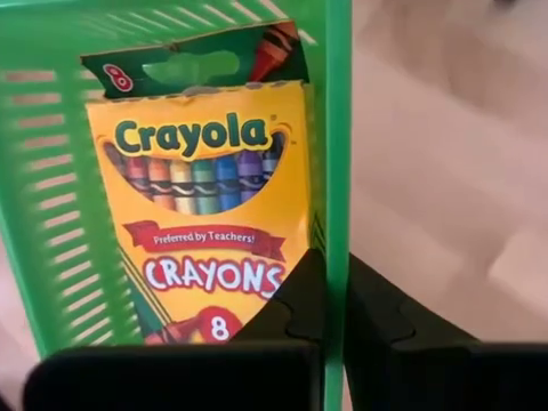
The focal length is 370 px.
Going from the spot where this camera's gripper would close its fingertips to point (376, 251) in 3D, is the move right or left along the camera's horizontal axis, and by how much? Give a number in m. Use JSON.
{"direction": "right", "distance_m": 0.056}

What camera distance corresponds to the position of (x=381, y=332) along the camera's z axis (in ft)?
0.203

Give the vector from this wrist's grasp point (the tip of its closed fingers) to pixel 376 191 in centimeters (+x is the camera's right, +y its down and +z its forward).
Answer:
(5.8, -2.9, 16.0)

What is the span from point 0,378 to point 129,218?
0.320 meters

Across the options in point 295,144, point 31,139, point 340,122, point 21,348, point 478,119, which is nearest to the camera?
point 340,122

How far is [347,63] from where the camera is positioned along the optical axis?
0.245ft

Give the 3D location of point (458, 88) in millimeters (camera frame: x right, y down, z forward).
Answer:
(134, -85, 259)

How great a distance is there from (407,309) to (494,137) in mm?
232

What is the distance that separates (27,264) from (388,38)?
0.271m

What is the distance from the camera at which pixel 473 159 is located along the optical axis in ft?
0.823

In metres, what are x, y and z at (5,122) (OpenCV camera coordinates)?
(-0.098, -0.030, 0.140)

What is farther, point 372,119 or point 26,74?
point 372,119

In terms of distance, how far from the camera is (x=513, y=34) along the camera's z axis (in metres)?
0.252

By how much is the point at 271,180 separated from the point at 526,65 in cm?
23.2

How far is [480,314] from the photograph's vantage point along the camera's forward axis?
238 mm

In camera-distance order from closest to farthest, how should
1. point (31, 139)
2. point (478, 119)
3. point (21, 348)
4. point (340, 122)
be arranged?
point (340, 122) < point (31, 139) < point (478, 119) < point (21, 348)

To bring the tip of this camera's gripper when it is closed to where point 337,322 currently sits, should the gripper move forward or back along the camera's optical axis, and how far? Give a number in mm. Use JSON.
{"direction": "back", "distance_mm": 24}

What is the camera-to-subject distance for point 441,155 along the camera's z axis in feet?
0.845

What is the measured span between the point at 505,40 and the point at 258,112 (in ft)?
0.757

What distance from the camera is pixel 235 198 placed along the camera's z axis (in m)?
0.132

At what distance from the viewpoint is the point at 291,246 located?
130 millimetres

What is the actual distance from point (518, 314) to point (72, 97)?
278 mm

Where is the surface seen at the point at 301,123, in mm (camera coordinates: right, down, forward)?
(9, -27, 123)

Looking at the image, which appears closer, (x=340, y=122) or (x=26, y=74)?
(x=340, y=122)

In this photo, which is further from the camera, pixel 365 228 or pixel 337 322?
pixel 365 228

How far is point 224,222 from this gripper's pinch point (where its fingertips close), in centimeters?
4.6

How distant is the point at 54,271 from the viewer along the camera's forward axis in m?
0.154
